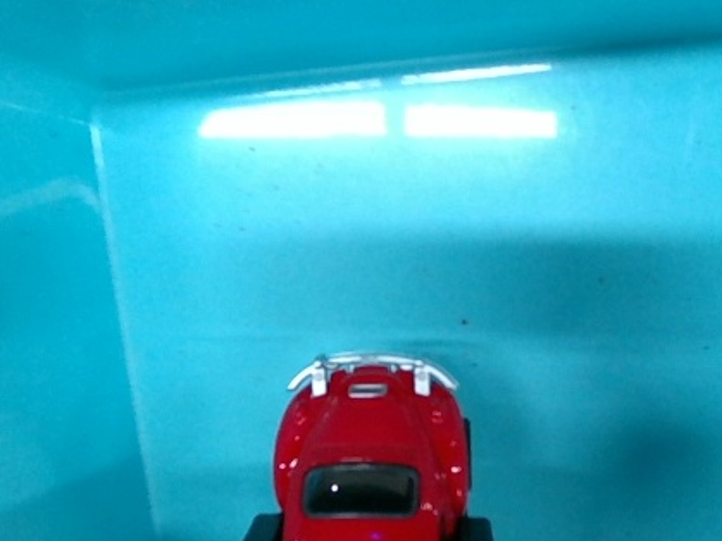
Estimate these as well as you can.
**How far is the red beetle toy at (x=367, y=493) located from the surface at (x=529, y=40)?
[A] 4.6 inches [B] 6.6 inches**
A

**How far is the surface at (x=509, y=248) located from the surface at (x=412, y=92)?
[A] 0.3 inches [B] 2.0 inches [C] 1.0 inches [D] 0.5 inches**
B

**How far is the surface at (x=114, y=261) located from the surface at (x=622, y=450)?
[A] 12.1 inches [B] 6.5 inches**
B

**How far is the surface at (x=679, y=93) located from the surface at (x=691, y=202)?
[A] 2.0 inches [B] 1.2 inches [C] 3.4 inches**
B

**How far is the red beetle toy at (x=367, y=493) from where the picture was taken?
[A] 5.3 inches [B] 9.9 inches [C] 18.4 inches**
A

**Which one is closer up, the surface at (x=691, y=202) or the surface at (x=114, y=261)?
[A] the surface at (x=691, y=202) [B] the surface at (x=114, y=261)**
A

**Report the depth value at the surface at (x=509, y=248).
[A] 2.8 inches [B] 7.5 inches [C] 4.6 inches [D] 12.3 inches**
B

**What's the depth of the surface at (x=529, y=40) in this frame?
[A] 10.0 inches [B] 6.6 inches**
B

